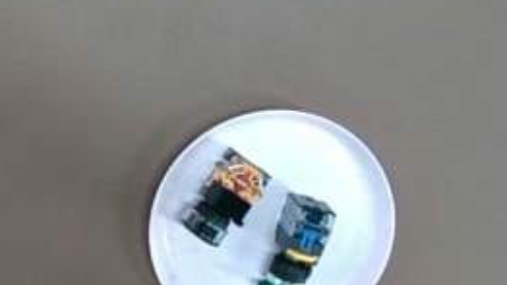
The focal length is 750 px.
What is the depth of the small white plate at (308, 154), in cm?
57.8
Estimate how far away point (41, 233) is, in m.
0.571
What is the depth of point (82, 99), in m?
0.547
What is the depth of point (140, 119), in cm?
55.4
